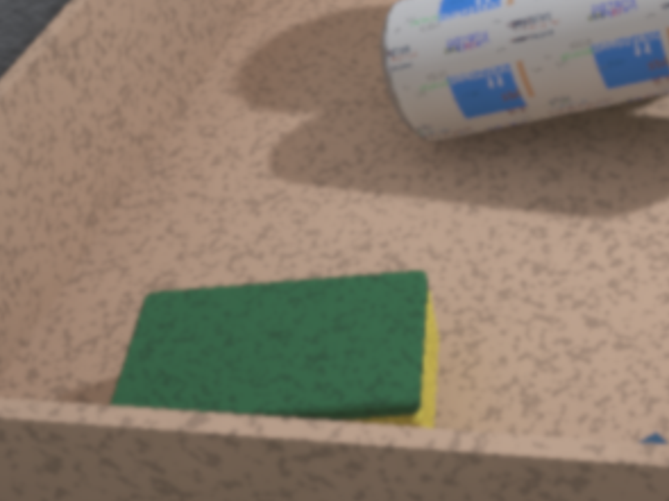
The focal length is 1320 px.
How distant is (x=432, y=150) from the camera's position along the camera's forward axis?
490mm

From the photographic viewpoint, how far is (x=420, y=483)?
0.286 meters

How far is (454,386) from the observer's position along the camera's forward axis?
393mm

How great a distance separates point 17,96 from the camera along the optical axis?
435 mm

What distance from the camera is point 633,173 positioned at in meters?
0.457

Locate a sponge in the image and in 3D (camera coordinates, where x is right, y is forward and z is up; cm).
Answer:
(289, 350), at (-1.2, 37.6, -2.8)

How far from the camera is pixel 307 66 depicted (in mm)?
554

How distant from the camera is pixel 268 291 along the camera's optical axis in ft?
1.305

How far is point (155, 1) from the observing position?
1.699 feet
